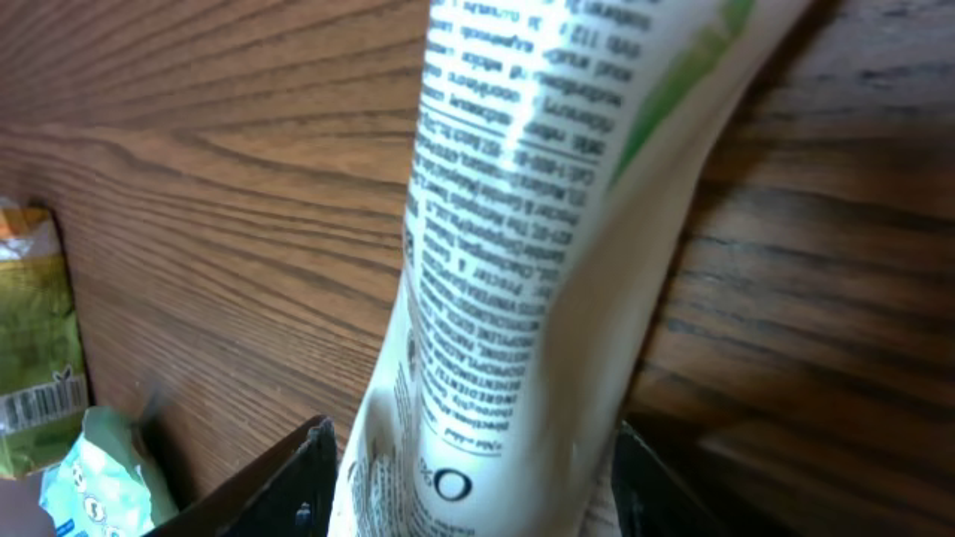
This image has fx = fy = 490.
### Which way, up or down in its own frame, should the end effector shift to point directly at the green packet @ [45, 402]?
Down.

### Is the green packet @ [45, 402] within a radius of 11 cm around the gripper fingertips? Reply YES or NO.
NO.

